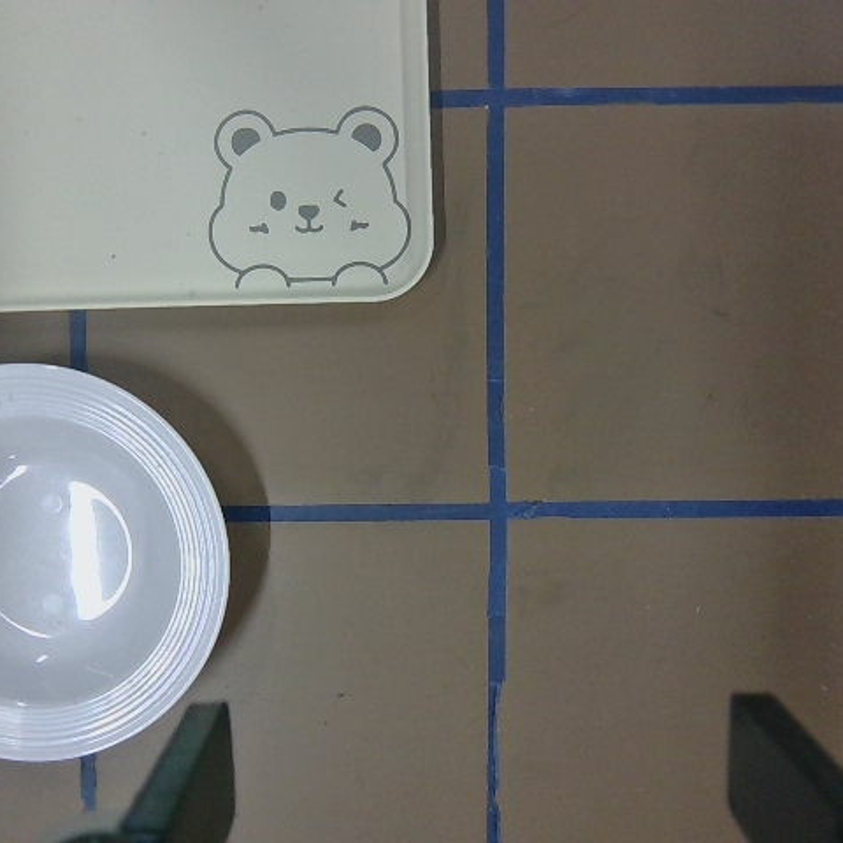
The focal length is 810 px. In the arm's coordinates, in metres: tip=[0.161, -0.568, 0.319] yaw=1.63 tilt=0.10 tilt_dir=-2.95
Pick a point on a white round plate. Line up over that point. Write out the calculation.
White round plate: at (37, 540)
Where the gripper would land: (445, 525)
Offset right in the image ≈ -0.241 m
Offset up in the image ≈ -0.004 m
Image right, in the arm's axes = (cos(yaw), sin(yaw)) = (cos(1.63), sin(1.63)) = (-0.059, 0.998)
Image up, in the arm's axes = (-sin(yaw), cos(yaw)) = (-0.998, -0.059)
Move = offset right × image right + offset up × image up = -0.241 × (-0.059, 0.998) + (-0.004) × (-0.998, -0.059) = (0.018, -0.240) m
New position = tip + move = (0.161, -0.568) + (0.018, -0.240) = (0.179, -0.808) m
Length of the move = √(0.018² + (-0.240)²) = 0.241 m
Lined up before the move (within 0.02 m)? 0.241 ≥ 0.02, so no
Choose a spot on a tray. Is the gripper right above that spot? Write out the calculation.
Tray: at (62, 153)
Where the gripper would land: (445, 525)
Offset right in the image ≈ -0.217 m
Offset up in the image ≈ 0.220 m
Image right, in the arm's axes = (cos(yaw), sin(yaw)) = (cos(1.63), sin(1.63)) = (-0.059, 0.998)
Image up, in the arm's axes = (-sin(yaw), cos(yaw)) = (-0.998, -0.059)
Move = offset right × image right + offset up × image up = -0.217 × (-0.059, 0.998) + 0.220 × (-0.998, -0.059) = (-0.207, -0.230) m
New position = tip + move = (0.161, -0.568) + (-0.207, -0.230) = (-0.046, -0.798) m
Length of the move = √((-0.207)² + (-0.230)²) = 0.309 m
Lined up (within 0.02 m)? 0.309 ≥ 0.02, so no
